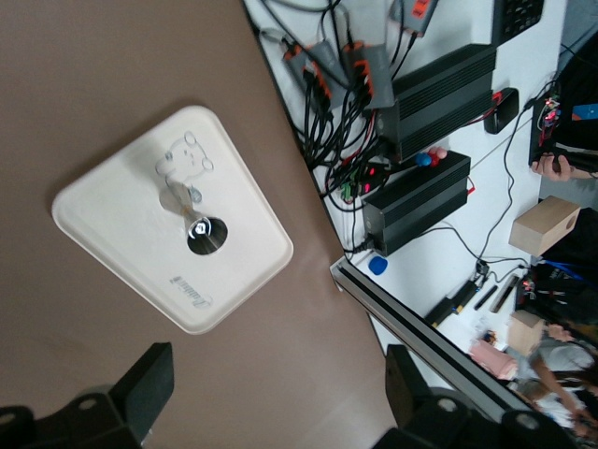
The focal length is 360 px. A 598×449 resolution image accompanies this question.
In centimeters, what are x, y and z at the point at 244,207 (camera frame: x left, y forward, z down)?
(8.5, 53.6, -3.2)

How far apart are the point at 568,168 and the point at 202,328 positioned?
1016mm

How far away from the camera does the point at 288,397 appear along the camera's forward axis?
2.726 feet

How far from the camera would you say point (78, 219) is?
1.361ft

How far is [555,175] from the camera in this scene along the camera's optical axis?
39.56 inches

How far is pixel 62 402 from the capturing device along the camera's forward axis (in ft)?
1.682

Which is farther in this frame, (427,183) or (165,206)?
(427,183)

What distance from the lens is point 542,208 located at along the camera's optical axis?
1133 millimetres

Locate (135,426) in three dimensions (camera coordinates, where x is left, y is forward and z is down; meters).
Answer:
(0.055, 0.119, 0.065)

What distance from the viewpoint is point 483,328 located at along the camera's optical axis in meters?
1.393

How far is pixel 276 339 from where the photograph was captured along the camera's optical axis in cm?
71.3

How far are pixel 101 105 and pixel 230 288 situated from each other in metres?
0.324

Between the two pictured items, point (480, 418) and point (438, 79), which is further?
point (438, 79)

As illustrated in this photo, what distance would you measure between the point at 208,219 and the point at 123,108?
6.21 inches

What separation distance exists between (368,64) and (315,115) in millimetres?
100

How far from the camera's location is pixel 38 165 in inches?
14.74

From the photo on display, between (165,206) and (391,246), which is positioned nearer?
(165,206)

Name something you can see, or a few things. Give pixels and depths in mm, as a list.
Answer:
- cream tray (112, 210): 432 mm
- small silver jigger (204, 235): 380 mm
